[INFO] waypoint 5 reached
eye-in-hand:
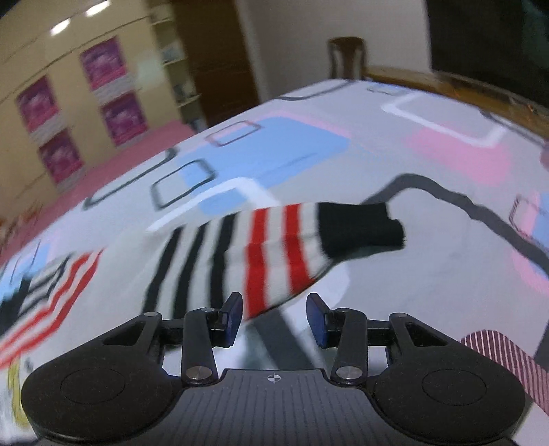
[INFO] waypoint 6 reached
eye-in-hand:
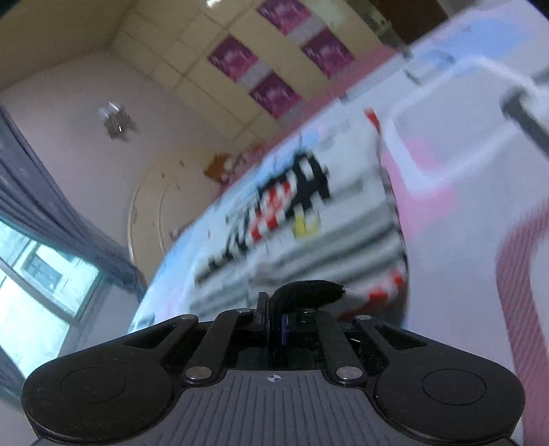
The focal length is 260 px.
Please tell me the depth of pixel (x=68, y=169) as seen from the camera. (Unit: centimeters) 132.3
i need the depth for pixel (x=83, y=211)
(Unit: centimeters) 132.5
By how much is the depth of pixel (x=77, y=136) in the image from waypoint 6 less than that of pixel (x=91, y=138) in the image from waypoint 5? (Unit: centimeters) 46.4
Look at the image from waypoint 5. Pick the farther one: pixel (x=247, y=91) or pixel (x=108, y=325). pixel (x=247, y=91)
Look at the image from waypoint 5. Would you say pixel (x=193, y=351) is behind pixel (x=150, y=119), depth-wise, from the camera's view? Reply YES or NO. NO
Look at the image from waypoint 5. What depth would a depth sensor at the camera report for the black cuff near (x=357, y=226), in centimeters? 22.4
